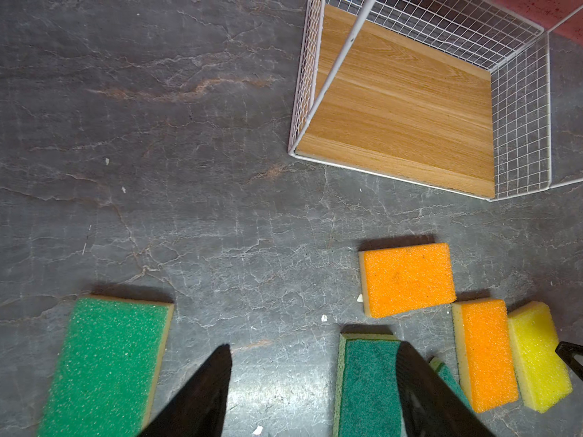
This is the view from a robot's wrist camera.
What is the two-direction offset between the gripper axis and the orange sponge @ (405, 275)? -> right 10.9 centimeters, down 9.7 centimeters
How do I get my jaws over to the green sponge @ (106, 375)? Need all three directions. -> left 16.5 centimeters, down 10.7 centimeters, forward 6.4 centimeters
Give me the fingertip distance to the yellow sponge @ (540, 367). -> ~41.0 centimeters
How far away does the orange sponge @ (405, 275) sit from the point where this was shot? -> ~28.6 centimeters
